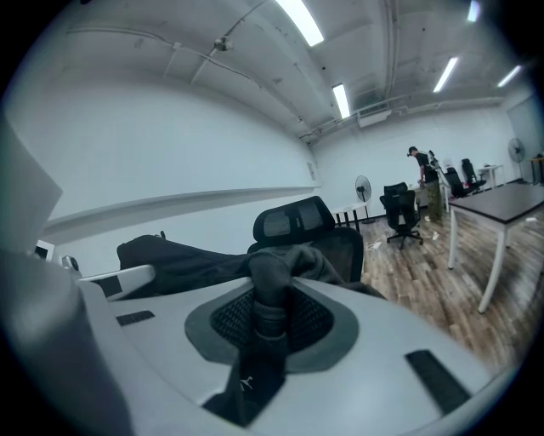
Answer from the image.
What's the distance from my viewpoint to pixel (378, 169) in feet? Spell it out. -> nine feet
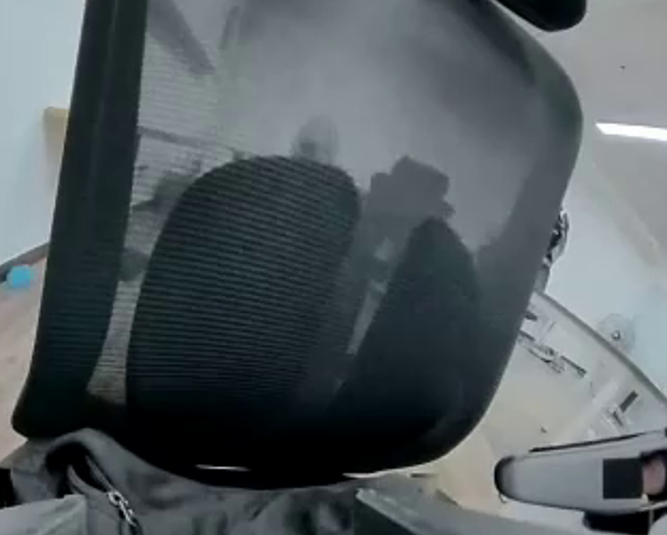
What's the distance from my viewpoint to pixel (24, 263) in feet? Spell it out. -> three feet
